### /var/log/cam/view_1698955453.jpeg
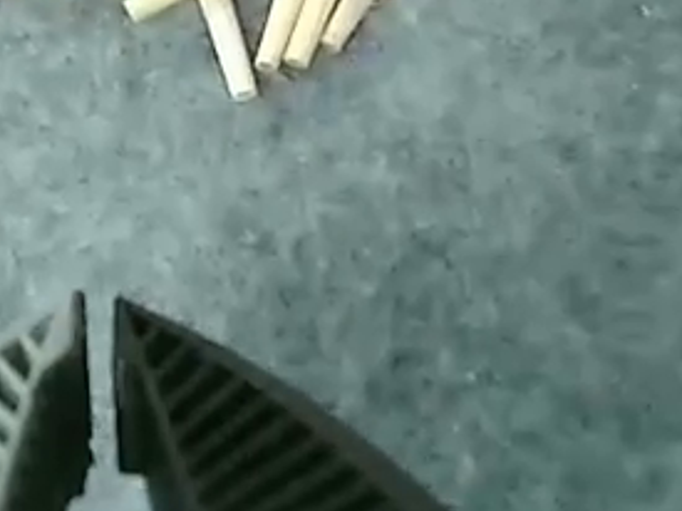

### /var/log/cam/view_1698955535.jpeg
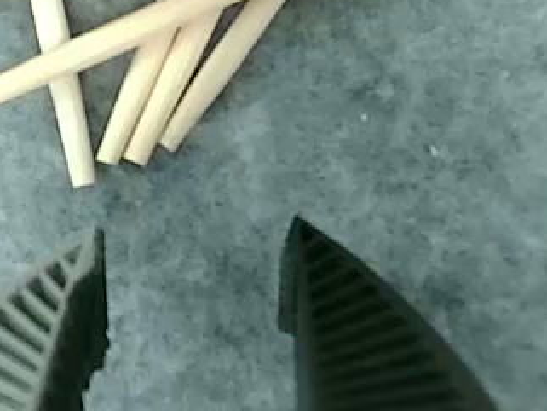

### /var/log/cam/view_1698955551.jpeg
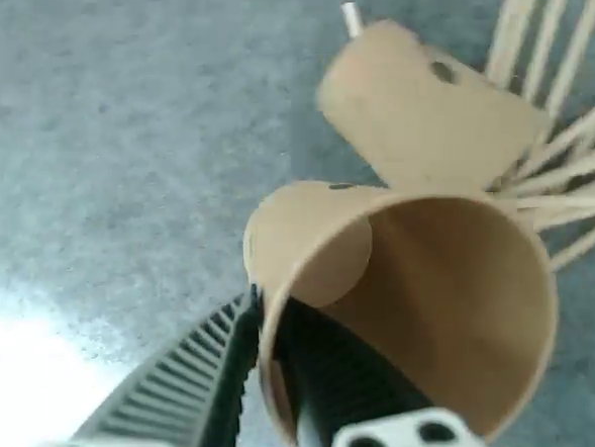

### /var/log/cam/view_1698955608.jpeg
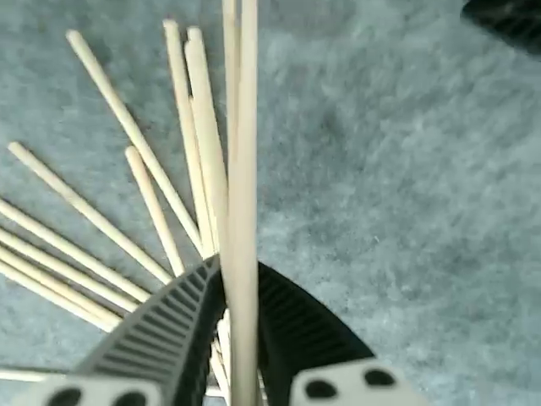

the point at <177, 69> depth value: 15.3 cm
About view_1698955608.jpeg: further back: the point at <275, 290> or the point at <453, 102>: the point at <453, 102>
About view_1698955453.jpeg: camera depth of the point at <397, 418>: 14.7 cm
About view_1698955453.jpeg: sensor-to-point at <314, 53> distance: 15.7 cm
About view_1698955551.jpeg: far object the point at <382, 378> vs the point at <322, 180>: the point at <322, 180>
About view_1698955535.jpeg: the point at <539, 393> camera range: 13.2 cm
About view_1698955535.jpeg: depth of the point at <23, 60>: 11.7 cm
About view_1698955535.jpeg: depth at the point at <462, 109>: 12.3 cm
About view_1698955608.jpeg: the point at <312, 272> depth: 19.2 cm
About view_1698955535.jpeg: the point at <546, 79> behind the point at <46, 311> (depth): 2.5 cm
